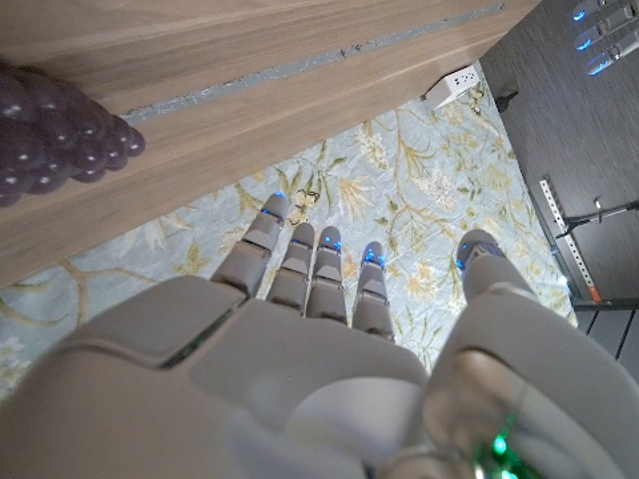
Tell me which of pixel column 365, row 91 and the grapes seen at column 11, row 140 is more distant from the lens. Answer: pixel column 365, row 91
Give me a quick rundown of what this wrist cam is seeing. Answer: A grey robot hand with blue lights on its fingertips is reaching over a light blue floral-patterned surface. A bunch of dark purple grapes is at the left edge, next to a wood-grain surface with a grey strip along it. A white power outlet box sits toward the upper right, and more robot fingertips show in the top right corner.
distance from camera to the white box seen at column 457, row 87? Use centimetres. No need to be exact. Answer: 70 cm
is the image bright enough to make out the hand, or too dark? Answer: Bright enough
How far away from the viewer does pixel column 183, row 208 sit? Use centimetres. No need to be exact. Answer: 51 cm
